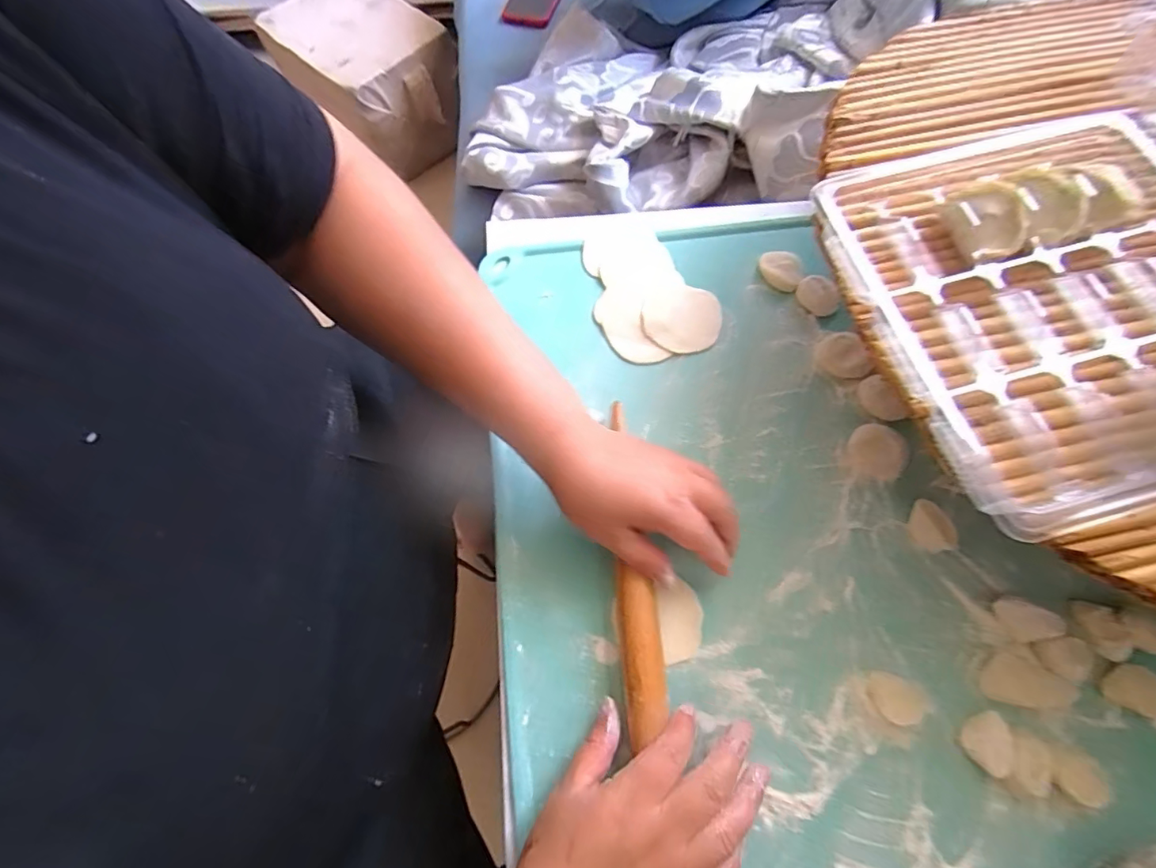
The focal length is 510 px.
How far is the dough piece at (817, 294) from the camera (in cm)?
42.8
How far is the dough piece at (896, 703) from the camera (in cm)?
31.7
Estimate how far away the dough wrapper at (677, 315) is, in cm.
42.7
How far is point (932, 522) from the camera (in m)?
0.351
